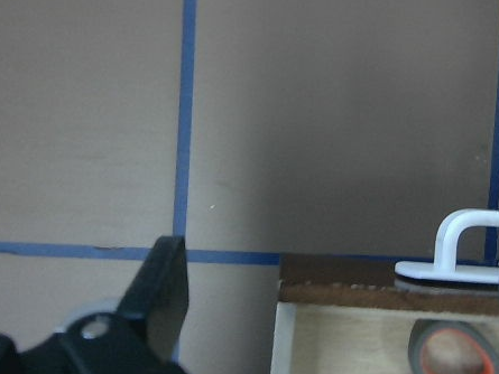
range to the scissors at (433, 338) from gripper tips (millimetres): 175
